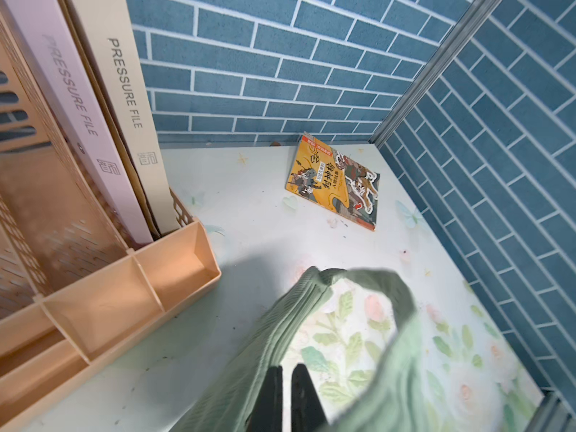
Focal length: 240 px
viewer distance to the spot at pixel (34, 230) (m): 0.322
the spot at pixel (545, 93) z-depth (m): 0.473
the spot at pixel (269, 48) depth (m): 0.424
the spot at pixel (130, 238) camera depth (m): 0.274
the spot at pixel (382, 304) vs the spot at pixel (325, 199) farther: spot at pixel (325, 199)
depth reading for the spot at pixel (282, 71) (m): 0.468
